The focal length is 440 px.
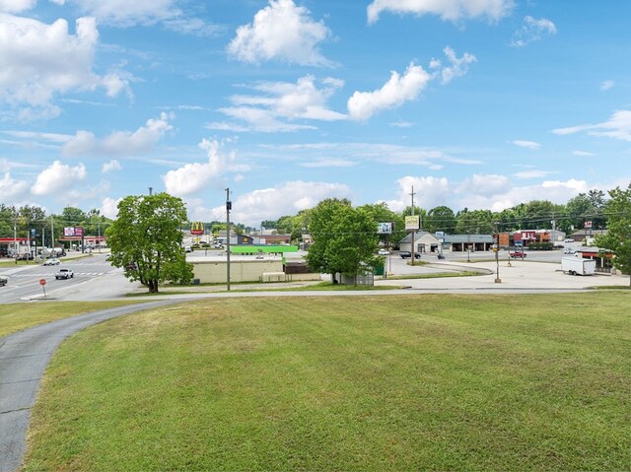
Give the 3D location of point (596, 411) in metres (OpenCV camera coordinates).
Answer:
(6.15, 3.83, 9.69)

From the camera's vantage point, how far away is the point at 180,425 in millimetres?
9719

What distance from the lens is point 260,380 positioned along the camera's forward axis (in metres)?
12.4

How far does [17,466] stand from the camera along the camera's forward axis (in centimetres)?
851

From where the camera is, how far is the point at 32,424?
10391mm

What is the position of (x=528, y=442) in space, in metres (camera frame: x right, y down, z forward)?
(4.09, 3.97, 8.50)

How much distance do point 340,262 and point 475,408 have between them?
40.2 meters

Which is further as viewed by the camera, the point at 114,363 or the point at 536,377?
the point at 114,363

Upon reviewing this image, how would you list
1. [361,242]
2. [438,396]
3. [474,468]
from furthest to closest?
[361,242] > [438,396] > [474,468]

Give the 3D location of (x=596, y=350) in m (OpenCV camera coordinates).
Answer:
(9.15, 3.72, 14.41)

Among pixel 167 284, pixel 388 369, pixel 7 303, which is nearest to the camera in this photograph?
pixel 388 369

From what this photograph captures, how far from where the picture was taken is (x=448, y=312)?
77.4 feet

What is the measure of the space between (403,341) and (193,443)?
375 inches

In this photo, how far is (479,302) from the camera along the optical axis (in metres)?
28.2

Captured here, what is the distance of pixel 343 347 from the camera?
15820 millimetres

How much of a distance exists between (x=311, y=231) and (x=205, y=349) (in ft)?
160

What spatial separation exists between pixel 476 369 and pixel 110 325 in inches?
711

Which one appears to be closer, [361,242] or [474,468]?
[474,468]

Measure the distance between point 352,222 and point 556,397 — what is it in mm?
41740

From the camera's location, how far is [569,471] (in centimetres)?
761

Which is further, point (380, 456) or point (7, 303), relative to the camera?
point (7, 303)

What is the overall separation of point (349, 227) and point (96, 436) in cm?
4323

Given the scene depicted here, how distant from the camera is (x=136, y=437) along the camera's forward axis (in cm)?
929
